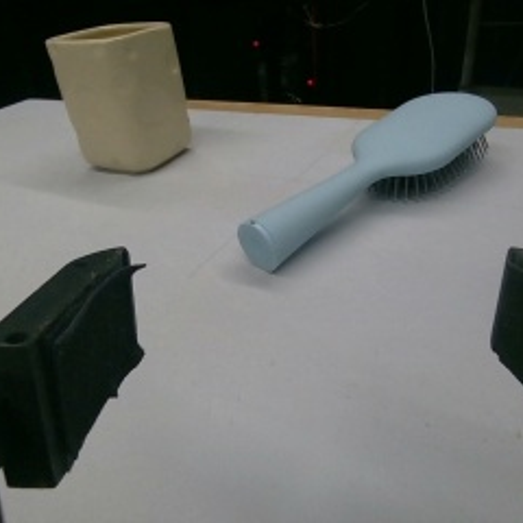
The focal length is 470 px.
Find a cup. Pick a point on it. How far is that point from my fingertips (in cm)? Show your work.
Where the fingertips would meet: pixel (312, 297), depth: about 11.2 cm
Cup: pixel (114, 59), depth: about 34.8 cm
Ahead = object depth - fingertip depth = 34.8 - 11.2 = 23.6 cm
Right of the fingertips: about -12.7 cm
Down from the fingertips: about -15.8 cm
Straight-line distance = sqrt(ahead^2 + right^2 + down^2) = sqrt(23.6^2 + (-12.7)^2 + (-15.8)^2) = 31.1 cm
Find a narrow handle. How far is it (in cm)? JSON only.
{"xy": [275, 234], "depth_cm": 24.8}
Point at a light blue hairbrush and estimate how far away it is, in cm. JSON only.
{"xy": [417, 147], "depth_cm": 30.0}
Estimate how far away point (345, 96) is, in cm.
184.4
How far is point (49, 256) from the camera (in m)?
0.304
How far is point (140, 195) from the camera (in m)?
0.368
